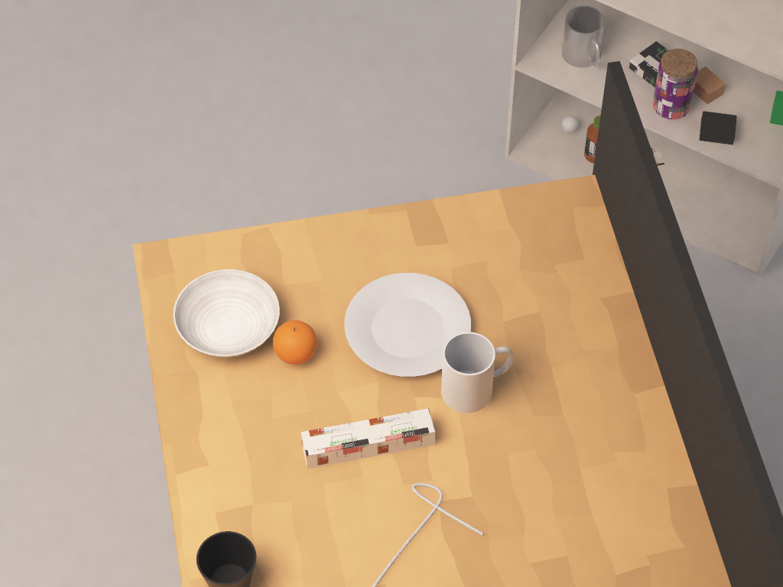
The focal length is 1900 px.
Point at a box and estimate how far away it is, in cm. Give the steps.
Position in the image: (368, 438)
Edge pixels: (303, 450), (433, 426)
Span in pixels = √((433 − 303)² + (450 − 426)²) = 132 px
Real span ≈ 20.2 cm
Depth = focal length × real span ÷ span in pixels = 1900 × 20.2 ÷ 132 = 290.8 cm
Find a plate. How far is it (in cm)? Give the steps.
Position in the image: (404, 323)
Edge pixels: (361, 288), (442, 351)
Span in pixels = √((442 − 361)² + (351 − 288)²) = 103 px
Real span ≈ 17.4 cm
Depth = focal length × real span ÷ span in pixels = 1900 × 17.4 ÷ 103 = 321.0 cm
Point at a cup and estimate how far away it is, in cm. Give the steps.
Position in the image: (226, 559)
Edge pixels: (196, 559), (255, 559)
Span in pixels = 255 − 196 = 59 px
Real span ≈ 8.6 cm
Depth = focal length × real span ÷ span in pixels = 1900 × 8.6 ÷ 59 = 276.9 cm
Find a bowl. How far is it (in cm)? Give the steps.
Position in the image: (226, 312)
Edge pixels: (173, 313), (278, 313)
Span in pixels = 278 − 173 = 105 px
Real span ≈ 16.8 cm
Depth = focal length × real span ÷ span in pixels = 1900 × 16.8 ÷ 105 = 304.0 cm
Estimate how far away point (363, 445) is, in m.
2.911
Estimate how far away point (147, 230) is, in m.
4.188
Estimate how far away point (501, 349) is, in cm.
294.8
